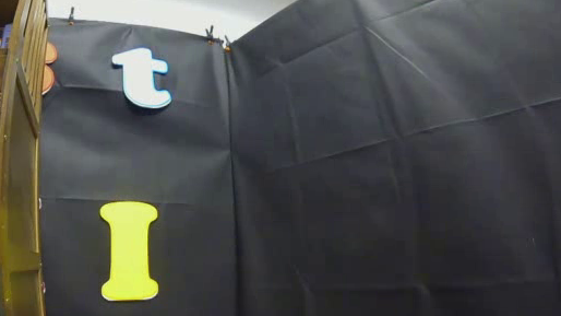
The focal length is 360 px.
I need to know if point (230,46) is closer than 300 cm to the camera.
yes
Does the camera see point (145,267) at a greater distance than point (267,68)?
no
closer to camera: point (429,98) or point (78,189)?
Point (429,98) is nearer the lens.
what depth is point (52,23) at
Somewhere near 108.0 cm.
